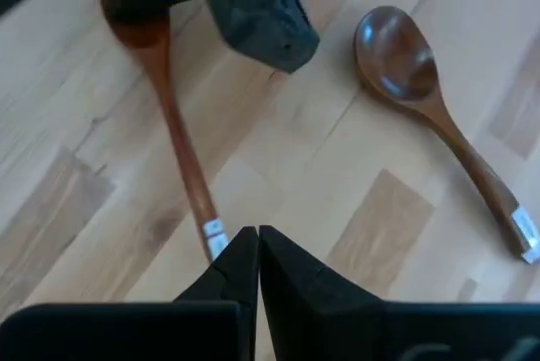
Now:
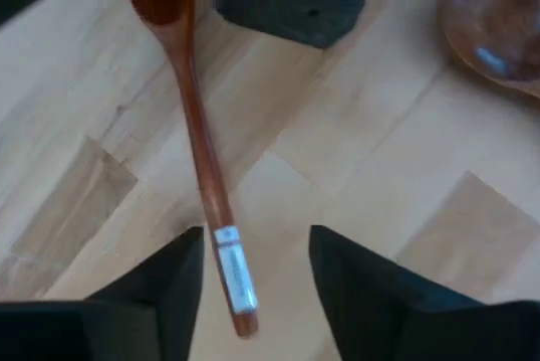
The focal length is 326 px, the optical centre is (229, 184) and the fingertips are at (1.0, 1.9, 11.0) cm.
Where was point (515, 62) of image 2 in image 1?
[406, 88]
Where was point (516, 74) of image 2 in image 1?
[407, 96]
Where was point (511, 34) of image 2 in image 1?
[400, 68]
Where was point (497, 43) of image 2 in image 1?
[392, 74]
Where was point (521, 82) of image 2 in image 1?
[411, 102]
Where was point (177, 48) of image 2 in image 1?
[156, 68]
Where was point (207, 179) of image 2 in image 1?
[192, 179]
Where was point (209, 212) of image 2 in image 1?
[195, 208]
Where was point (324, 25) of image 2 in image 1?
[294, 56]
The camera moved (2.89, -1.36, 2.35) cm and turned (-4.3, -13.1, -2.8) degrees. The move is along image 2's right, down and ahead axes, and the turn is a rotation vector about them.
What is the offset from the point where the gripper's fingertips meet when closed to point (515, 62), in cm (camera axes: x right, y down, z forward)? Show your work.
Match in image 1: (406, 88)
Lens distortion: small, but there's too little parallax to triangulate reliably
Depth ~ 14.8 cm
Right of the camera = (x - centre x) * depth / focal length = (515 - 229) * 14.8 / 326 = 13.0 cm
Down from the camera = (y - centre y) * depth / focal length = (62 - 184) * 14.8 / 326 = -5.5 cm
Offset = (right, down, depth) - fingertips = (13.0, -5.5, 14.8) - (1.0, 1.9, 11.0) = (12.0, -7.4, 3.8) cm
Between the fingers? no
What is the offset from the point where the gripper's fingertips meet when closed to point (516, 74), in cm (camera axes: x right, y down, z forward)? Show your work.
Match in image 1: (407, 96)
Lens distortion: small, but there's too little parallax to triangulate reliably
Depth ~ 15.0 cm
Right of the camera ~ 13.4 cm
Down from the camera ~ -5.1 cm
Offset = (right, down, depth) - fingertips = (13.4, -5.1, 15.0) - (1.0, 1.9, 11.0) = (12.4, -7.0, 4.0) cm
Between the fingers? no
